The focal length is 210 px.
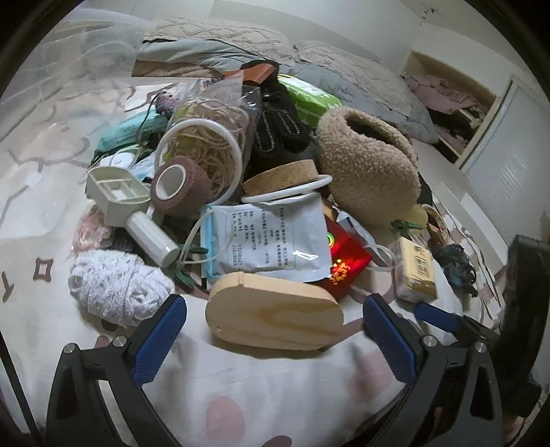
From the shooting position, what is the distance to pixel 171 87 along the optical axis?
0.365m

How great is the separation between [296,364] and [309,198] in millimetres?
121

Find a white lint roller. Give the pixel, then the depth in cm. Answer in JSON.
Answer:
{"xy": [131, 206], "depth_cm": 12.8}

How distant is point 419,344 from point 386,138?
238 mm

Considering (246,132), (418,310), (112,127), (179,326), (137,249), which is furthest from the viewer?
(112,127)

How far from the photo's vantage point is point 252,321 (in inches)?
4.70

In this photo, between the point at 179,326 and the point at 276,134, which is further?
the point at 276,134

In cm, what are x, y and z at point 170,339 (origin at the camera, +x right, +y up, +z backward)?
(-5.0, -5.1, -8.6)

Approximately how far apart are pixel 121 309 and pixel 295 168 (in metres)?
0.153

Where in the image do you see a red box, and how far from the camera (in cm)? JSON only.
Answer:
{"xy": [347, 261], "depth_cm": 15.0}

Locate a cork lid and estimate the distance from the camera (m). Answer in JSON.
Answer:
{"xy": [282, 179], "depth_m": 0.153}

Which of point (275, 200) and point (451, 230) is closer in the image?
point (275, 200)

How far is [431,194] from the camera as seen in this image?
1.087ft

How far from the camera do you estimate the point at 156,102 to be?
0.211m

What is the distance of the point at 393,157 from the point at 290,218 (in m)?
0.133

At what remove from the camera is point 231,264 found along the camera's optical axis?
0.151 metres

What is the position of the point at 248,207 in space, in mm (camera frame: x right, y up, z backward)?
(-18, 21, -157)

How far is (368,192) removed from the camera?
0.662 ft

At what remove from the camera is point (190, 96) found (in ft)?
0.502

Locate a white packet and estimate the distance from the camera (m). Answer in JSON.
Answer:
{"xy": [272, 241], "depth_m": 0.150}

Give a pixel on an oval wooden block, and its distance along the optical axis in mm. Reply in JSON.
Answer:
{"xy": [275, 320], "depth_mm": 121}

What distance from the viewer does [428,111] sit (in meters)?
0.894

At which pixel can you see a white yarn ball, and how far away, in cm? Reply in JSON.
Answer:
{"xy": [117, 285], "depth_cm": 9.5}
